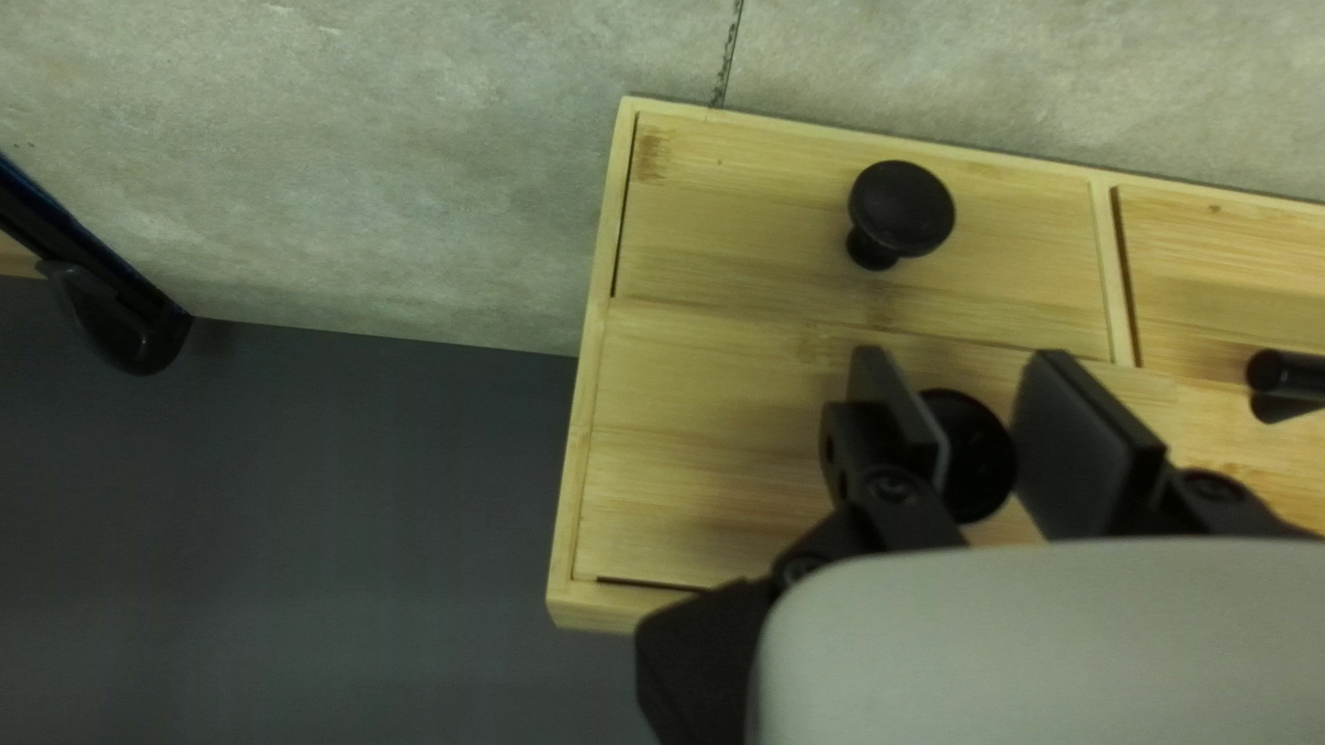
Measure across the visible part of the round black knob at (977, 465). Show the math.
Physical size: about 2.9 cm
Endpoints: (961, 392), (988, 515)
Apparent size = sqrt((988 - 961)^2 + (515 - 392)^2) = 126 px
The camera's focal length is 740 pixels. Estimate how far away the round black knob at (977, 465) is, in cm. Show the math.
Distance from the camera = focal length * physical size / apparent size = 740 * 2.9 / 126 = 17.0 cm
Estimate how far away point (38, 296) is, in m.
0.469
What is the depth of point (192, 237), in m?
0.371
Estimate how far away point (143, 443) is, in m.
0.463
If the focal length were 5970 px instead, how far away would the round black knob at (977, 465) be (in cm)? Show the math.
Distance from the camera = focal length * physical size / apparent size = 5970 * 2.9 / 126 = 137.4 cm
